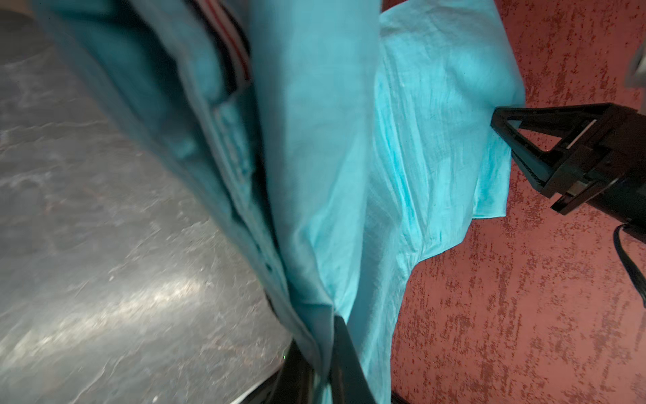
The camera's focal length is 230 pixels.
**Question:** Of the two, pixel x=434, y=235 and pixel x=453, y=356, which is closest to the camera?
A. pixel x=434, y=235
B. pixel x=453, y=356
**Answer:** A. pixel x=434, y=235

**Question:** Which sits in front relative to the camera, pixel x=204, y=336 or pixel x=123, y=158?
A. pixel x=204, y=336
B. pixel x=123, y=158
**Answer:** B. pixel x=123, y=158

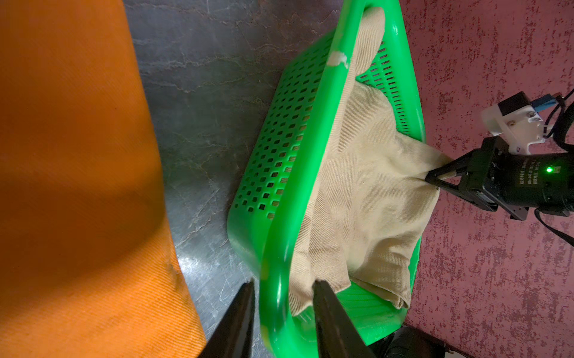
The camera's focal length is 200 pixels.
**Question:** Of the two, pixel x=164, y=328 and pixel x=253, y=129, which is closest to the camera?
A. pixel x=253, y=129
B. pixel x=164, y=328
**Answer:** B. pixel x=164, y=328

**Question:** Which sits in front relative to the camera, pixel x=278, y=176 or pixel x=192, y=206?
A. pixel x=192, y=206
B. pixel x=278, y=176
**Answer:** B. pixel x=278, y=176

